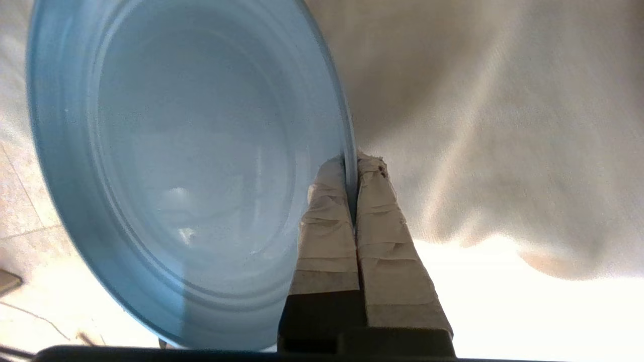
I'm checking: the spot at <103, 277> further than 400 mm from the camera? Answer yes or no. no
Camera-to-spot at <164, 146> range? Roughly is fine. 180 mm
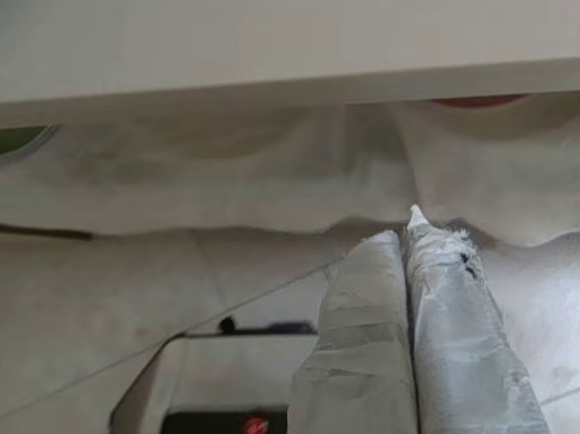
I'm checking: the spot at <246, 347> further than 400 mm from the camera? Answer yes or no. yes
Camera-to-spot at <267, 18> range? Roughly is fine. 251 mm
